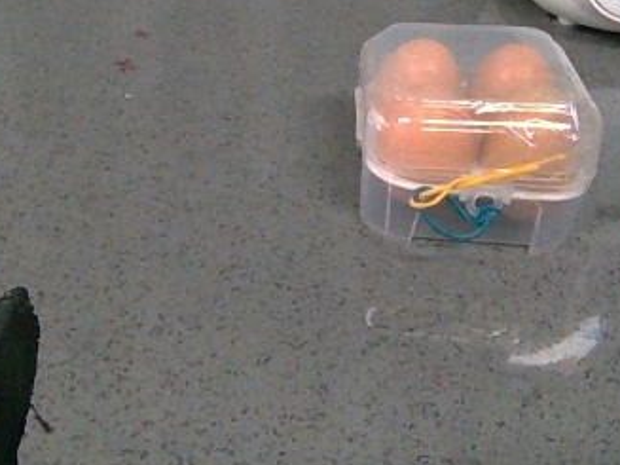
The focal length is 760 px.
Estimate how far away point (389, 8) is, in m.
0.572
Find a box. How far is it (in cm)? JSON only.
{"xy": [476, 116], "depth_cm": 31.1}
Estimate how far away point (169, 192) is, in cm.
35.6
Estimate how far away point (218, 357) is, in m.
0.272
